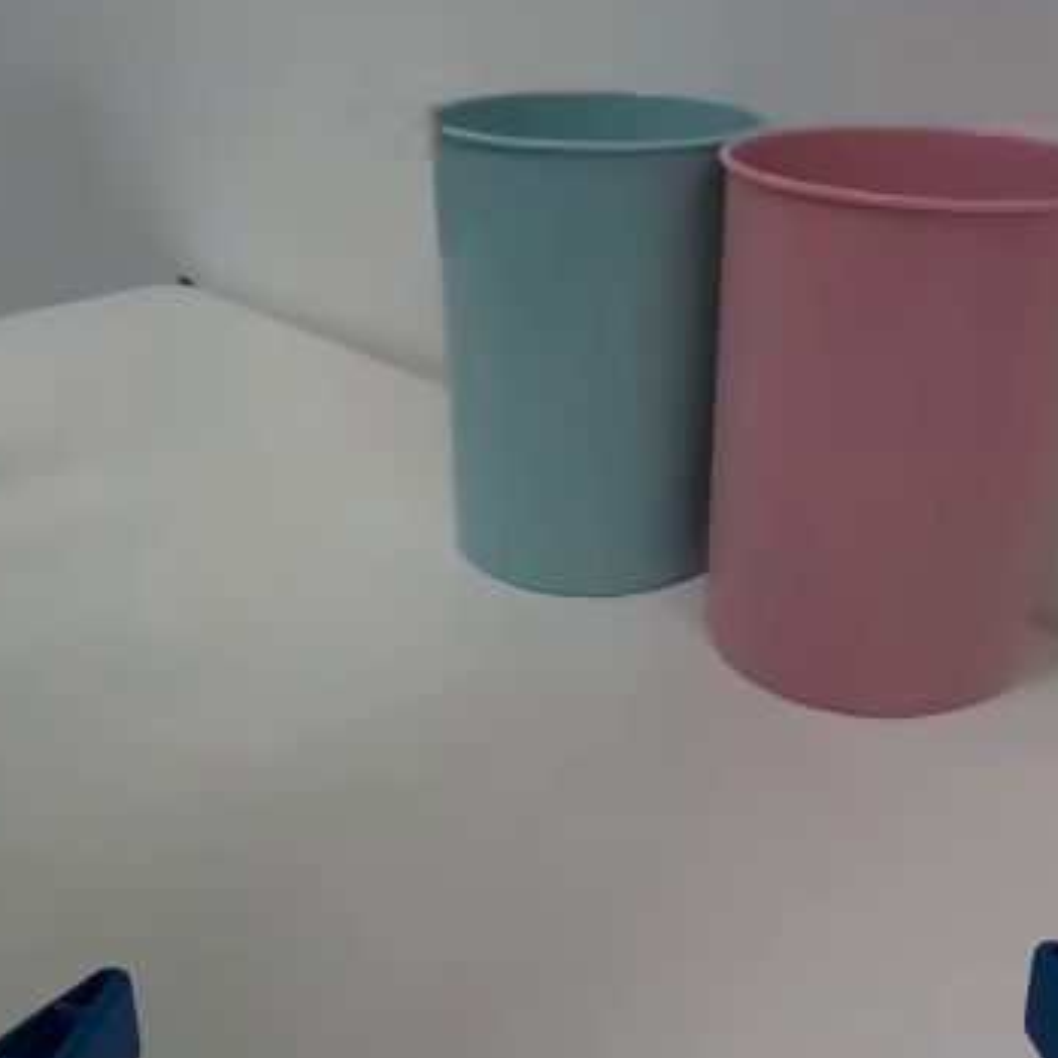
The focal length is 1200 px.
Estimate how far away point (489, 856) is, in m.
0.448
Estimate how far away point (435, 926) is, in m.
0.418
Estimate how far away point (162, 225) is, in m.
1.088
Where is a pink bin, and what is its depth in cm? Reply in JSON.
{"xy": [898, 365], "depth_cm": 44.5}
